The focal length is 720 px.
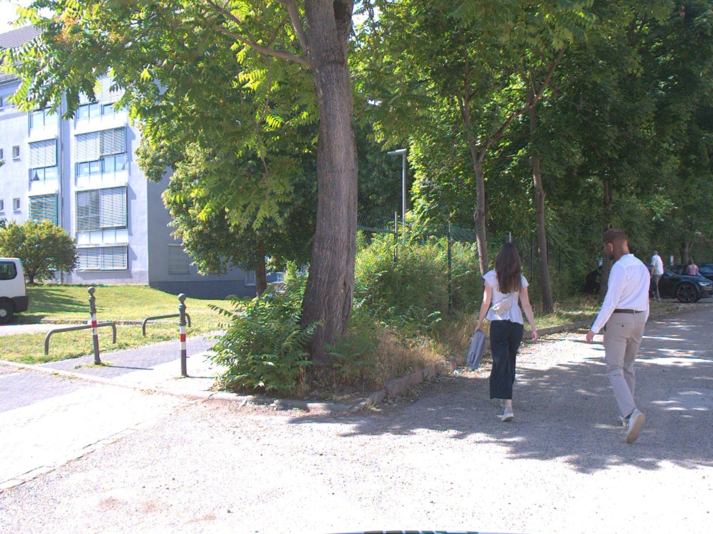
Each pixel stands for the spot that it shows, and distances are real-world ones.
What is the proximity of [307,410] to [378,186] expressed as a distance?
16.8 meters

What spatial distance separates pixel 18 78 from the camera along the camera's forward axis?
9.60 meters

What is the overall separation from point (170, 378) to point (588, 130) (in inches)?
461

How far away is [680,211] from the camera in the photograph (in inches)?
1418

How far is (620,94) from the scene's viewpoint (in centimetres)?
1702

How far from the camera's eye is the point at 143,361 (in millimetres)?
11018

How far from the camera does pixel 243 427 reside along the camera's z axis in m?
6.85

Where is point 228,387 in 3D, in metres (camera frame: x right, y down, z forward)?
(-1.47, 1.32, 8.33)

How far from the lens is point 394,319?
9290 mm

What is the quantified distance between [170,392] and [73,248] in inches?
1271

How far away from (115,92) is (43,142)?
1466 inches

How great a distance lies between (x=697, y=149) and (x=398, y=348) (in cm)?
1464

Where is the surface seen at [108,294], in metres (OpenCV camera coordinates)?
(-11.16, 1.19, 32.90)

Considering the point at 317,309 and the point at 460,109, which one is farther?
the point at 460,109

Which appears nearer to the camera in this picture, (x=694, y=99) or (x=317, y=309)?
(x=317, y=309)

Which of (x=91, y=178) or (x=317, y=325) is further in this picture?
(x=91, y=178)

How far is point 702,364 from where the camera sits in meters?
10.0

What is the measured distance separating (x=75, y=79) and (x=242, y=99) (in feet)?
6.91

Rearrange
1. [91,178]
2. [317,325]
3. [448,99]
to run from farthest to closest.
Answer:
[91,178], [448,99], [317,325]

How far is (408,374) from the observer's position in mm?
8537

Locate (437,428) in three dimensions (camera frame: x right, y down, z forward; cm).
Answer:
(76, 144, 672)

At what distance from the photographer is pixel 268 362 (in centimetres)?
752

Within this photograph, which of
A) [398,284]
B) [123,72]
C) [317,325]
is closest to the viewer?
[317,325]
